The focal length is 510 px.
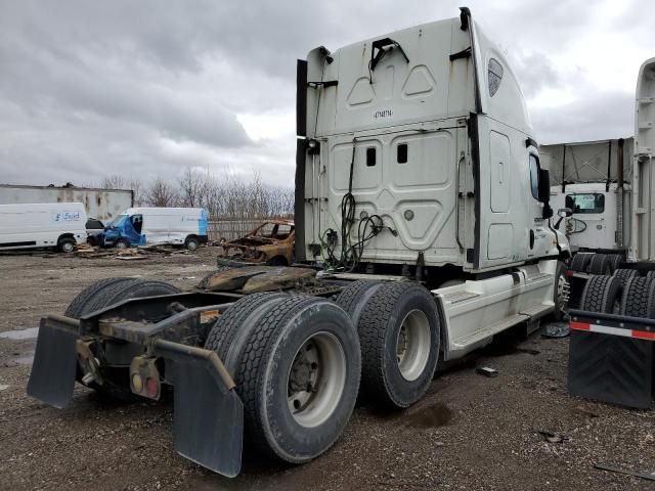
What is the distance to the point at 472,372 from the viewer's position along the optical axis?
213 inches

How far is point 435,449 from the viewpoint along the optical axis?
3520 millimetres

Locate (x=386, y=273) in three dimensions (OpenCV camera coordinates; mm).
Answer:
(712, 340, 6113)

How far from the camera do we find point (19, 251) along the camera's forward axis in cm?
2552

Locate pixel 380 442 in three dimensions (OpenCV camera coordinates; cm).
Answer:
(38, 142, 363)

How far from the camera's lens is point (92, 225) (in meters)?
29.4

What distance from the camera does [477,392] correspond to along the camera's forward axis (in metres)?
4.74

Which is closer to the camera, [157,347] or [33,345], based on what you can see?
[157,347]

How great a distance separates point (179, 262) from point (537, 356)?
18.9m

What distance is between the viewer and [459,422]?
4000mm

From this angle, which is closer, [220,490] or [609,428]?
[220,490]

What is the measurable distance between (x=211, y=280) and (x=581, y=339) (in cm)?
340

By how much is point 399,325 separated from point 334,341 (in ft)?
2.80

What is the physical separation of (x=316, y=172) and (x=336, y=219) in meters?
0.65

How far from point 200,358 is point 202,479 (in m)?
0.89

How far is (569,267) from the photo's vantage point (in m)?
9.16

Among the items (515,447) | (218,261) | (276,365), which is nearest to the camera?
(276,365)

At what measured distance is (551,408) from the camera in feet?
14.1

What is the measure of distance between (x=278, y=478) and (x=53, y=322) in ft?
6.67

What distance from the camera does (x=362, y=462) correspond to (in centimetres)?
331

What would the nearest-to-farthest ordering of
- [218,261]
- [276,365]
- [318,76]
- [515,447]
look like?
[276,365], [515,447], [318,76], [218,261]

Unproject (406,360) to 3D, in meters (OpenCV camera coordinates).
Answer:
(0.71, 1.03, 4.51)

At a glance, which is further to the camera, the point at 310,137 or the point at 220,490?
the point at 310,137
